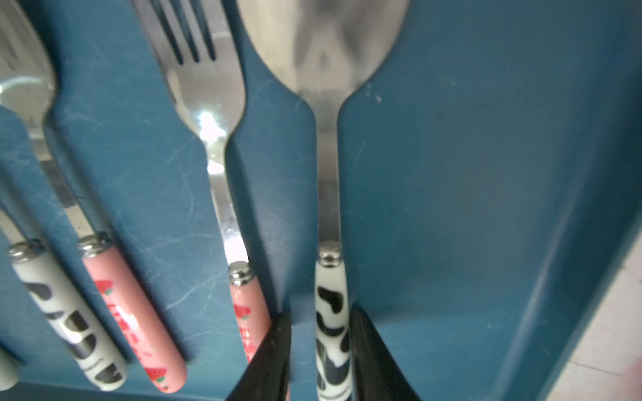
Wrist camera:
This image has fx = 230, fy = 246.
Prompt: How far is it, along the gripper's heading, from the fingertips to the spoon at 322,43? (Unit: meters)
Response: Approx. 0.009 m.

Prompt: To aim at the spoon at 322,43, must I shift up or down in what my camera sees?
Response: Up.

